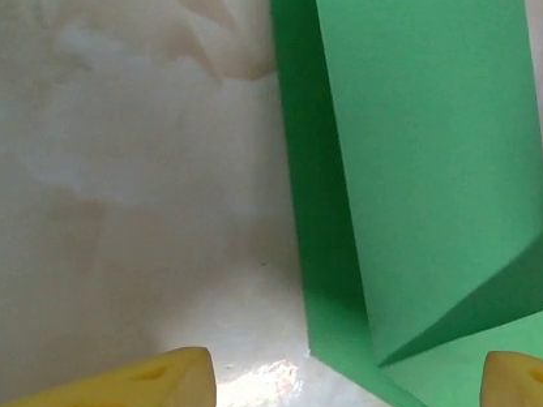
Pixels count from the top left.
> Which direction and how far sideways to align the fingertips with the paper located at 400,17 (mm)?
right: 12 millimetres
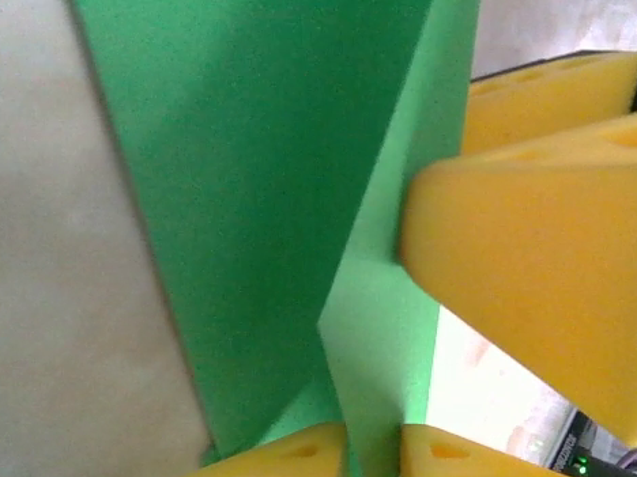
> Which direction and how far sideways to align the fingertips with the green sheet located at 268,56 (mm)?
left: 15 millimetres
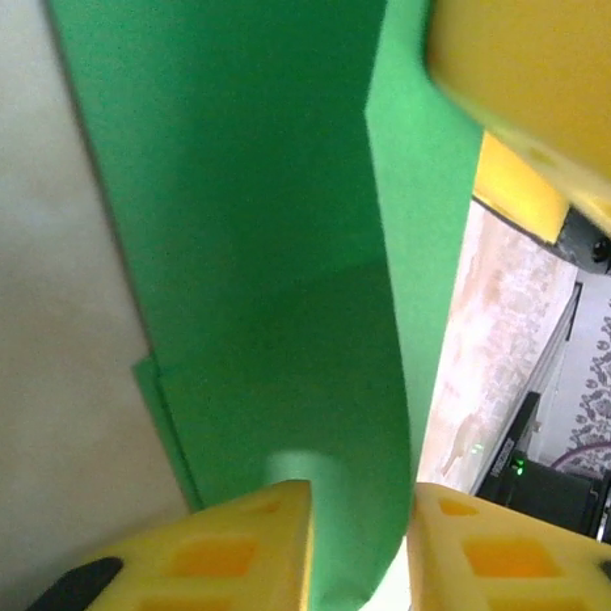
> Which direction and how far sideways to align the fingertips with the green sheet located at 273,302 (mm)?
left: 11 millimetres
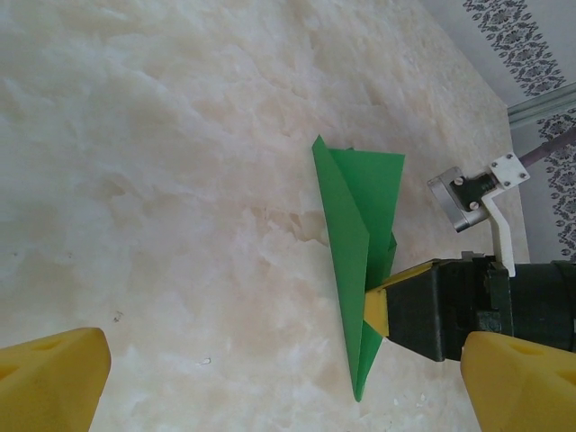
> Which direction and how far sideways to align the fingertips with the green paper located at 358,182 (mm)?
right: 60 millimetres
